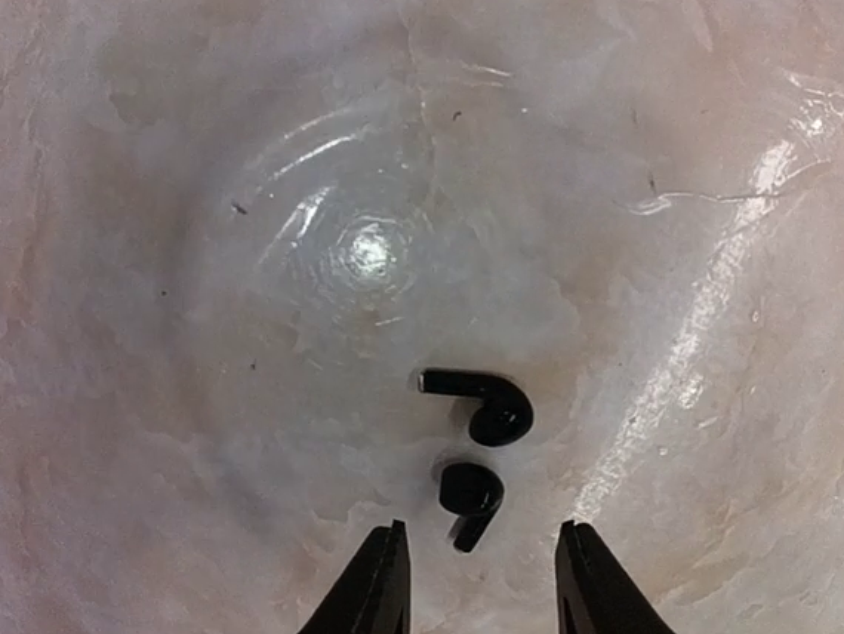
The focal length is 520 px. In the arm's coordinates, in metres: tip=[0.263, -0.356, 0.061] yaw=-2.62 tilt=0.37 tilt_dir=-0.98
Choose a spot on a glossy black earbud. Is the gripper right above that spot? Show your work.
Glossy black earbud: pixel (501, 421)
Spot straight below the gripper: (485, 452)
Error right in the image ~ 0.005 m
Error up in the image ~ 0.012 m
Image right, in the arm's axes = (cos(yaw), sin(yaw)) = (cos(-2.62), sin(-2.62)) = (-0.867, -0.498)
Image up, in the arm's axes = (-sin(yaw), cos(yaw)) = (0.498, -0.867)
Move = error right * image right + error up * image up = 0.005 * (-0.867, -0.498) + 0.012 * (0.498, -0.867) = (0.002, -0.013) m
Goal = tip + move = (0.263, -0.356) + (0.002, -0.013) = (0.265, -0.369) m
Distance to move = sqrt(0.002**2 + (-0.013)**2) = 0.013 m
Lined up (within 0.02 m)? 0.013 < 0.02, so yes
